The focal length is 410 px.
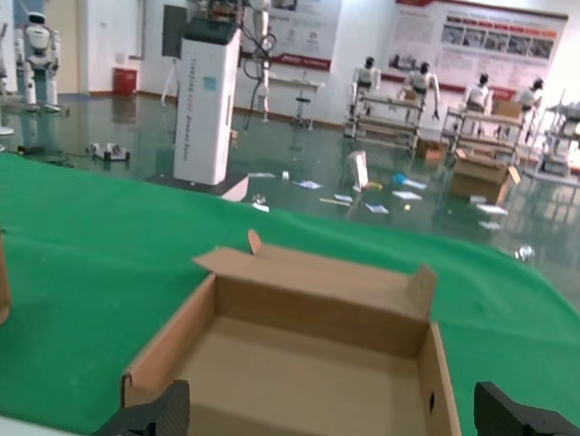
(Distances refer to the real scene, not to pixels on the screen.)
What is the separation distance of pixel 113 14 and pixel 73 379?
720.2cm

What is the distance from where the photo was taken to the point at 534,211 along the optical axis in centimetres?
425.1

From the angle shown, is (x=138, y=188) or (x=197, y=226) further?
(x=138, y=188)

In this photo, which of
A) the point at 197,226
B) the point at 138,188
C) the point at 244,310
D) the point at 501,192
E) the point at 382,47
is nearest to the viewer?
the point at 244,310

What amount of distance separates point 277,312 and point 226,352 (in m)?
0.072

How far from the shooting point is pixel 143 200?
0.777m

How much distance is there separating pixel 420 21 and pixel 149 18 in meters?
4.267

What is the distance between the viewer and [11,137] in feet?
12.951

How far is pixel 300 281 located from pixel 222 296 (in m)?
0.094

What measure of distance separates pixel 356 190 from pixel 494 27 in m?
4.126

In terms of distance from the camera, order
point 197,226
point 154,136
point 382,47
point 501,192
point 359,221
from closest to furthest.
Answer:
point 197,226 → point 359,221 → point 501,192 → point 154,136 → point 382,47

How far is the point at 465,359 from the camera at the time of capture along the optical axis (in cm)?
44.3

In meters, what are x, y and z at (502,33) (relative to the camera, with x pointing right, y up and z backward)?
(3.210, 2.780, -6.013)

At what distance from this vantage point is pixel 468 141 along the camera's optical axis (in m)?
6.121

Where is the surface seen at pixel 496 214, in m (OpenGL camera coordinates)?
(2.036, 0.035, -3.940)

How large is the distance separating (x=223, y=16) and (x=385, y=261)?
228.2 cm

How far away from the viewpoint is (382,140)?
21.257 feet

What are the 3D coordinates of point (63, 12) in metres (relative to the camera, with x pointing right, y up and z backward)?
(-3.181, 2.884, -5.755)

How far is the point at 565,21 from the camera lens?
588.8 cm

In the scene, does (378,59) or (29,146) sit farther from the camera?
(378,59)

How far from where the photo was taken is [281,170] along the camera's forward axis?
14.121 ft

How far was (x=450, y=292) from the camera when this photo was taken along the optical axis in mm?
594

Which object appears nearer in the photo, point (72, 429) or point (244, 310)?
point (72, 429)
